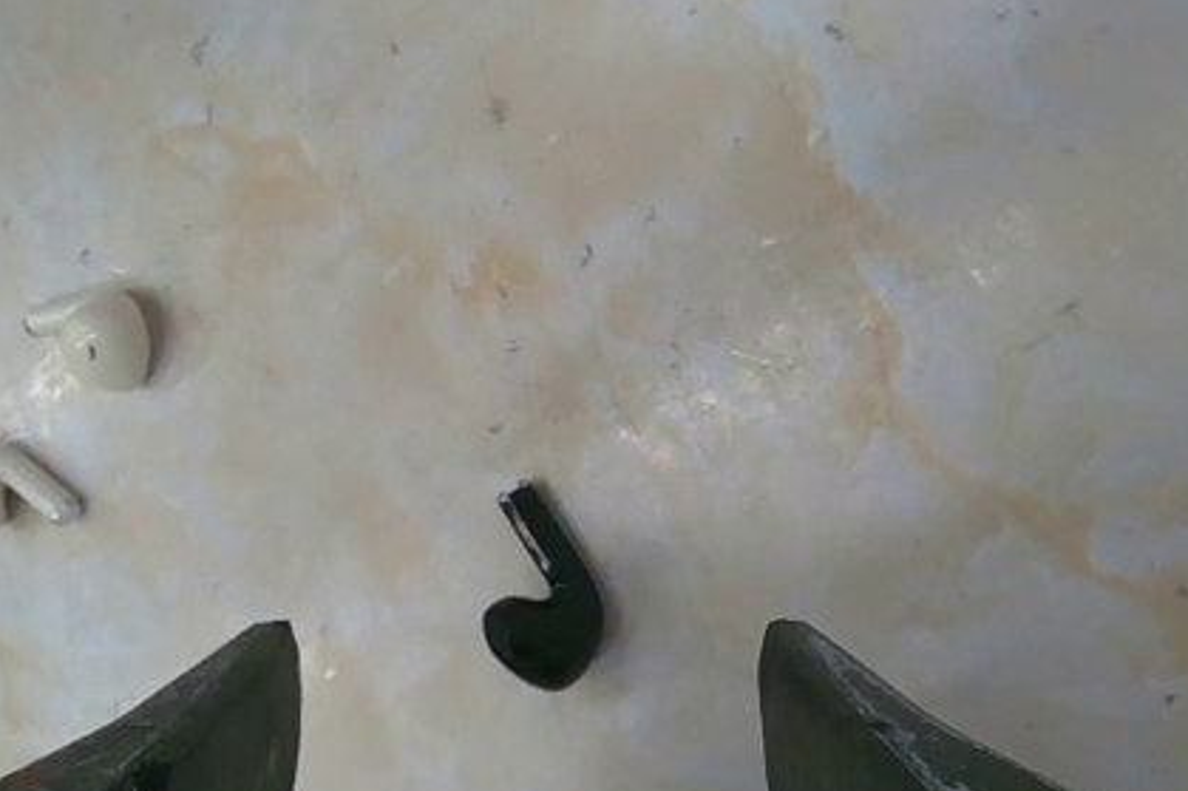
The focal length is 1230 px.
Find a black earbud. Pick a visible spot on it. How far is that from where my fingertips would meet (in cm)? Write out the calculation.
Where the fingertips would meet: at (529, 649), depth ≈ 14.9 cm
Black earbud: at (540, 627), depth ≈ 18.6 cm
Ahead = object depth - fingertip depth = 18.6 - 14.9 = 3.7 cm
Right of the fingertips ≈ 0.1 cm
Down from the fingertips ≈ 0.2 cm
Straight-line distance = √(ahead² + right² + down²) = √(3.7² + 0.1² + 0.2²) = 3.7 cm
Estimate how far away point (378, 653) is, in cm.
21.1
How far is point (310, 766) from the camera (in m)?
0.220
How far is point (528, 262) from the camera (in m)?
0.190
